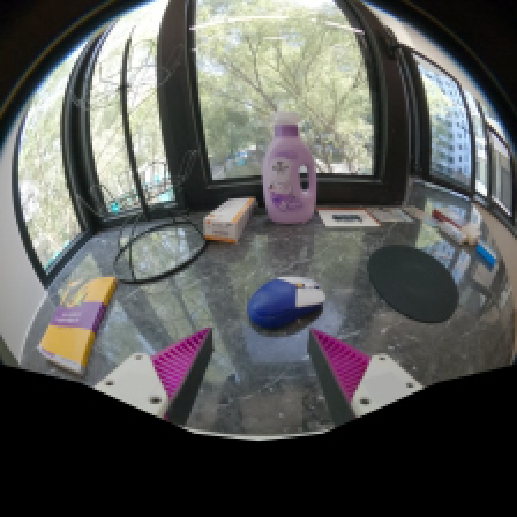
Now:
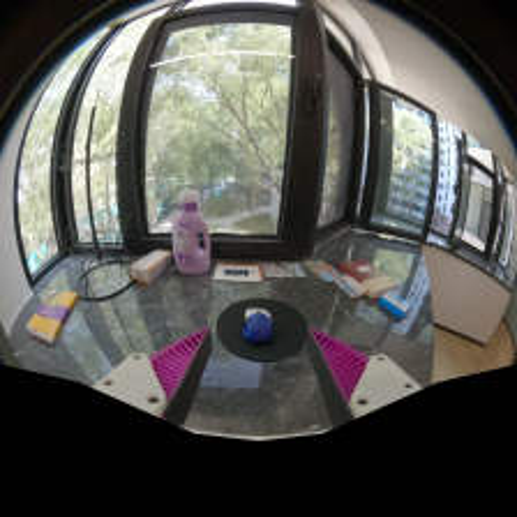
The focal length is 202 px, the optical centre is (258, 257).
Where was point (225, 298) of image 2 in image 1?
[356, 248]
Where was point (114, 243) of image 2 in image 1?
[163, 202]
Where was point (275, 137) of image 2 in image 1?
[358, 73]
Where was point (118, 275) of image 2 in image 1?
[180, 239]
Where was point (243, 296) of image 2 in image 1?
[375, 243]
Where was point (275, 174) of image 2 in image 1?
[365, 109]
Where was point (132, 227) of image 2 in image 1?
[191, 174]
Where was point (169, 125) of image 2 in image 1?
[231, 54]
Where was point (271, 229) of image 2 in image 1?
[366, 170]
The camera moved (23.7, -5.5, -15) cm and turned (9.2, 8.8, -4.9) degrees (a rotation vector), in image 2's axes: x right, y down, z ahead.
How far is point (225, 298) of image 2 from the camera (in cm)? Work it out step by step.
In image 1: (356, 248)
Lens distortion: too large to triangulate
Estimated depth ≈ 55.5 cm
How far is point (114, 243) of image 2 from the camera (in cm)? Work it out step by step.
In image 1: (163, 202)
Lens distortion: too large to triangulate
Estimated depth ≈ 72.8 cm
